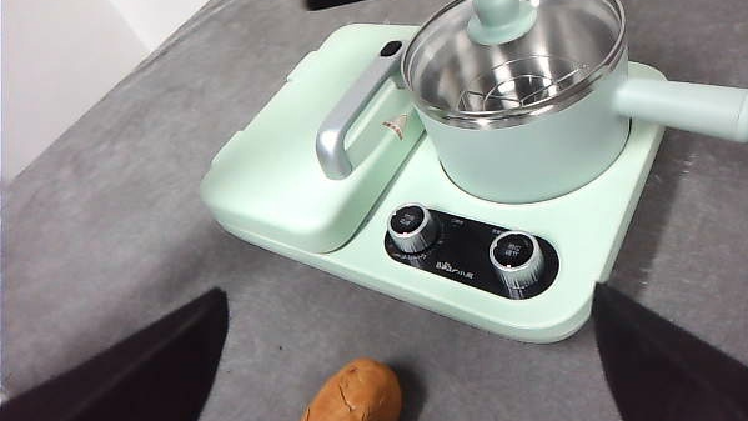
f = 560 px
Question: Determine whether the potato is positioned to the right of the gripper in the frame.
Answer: no

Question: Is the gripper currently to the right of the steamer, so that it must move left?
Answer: no

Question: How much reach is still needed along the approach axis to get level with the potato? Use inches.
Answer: approx. 6.7 in

